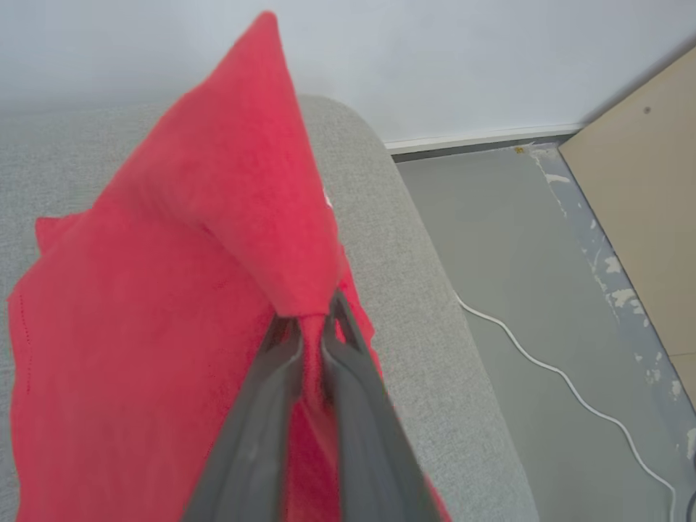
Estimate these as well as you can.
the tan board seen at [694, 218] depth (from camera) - 73.8 centimeters
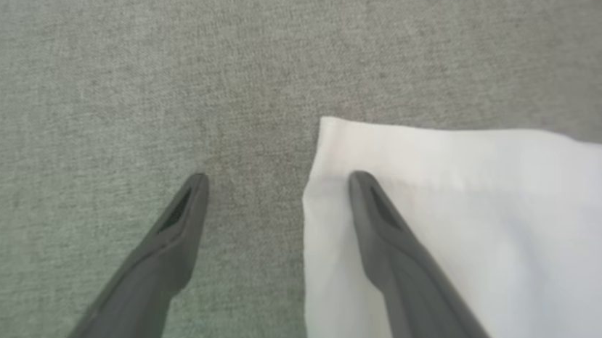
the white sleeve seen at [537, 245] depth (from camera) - 10.3 centimeters
